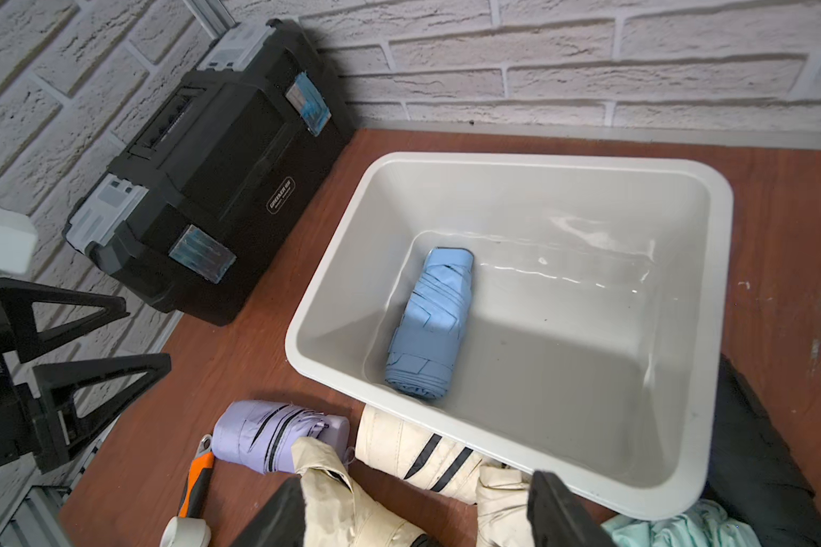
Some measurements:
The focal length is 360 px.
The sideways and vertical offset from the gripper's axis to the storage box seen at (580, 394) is 15 cm right and 14 cm down.
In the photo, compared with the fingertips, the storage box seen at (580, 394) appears higher.
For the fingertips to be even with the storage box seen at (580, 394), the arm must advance 20 cm.
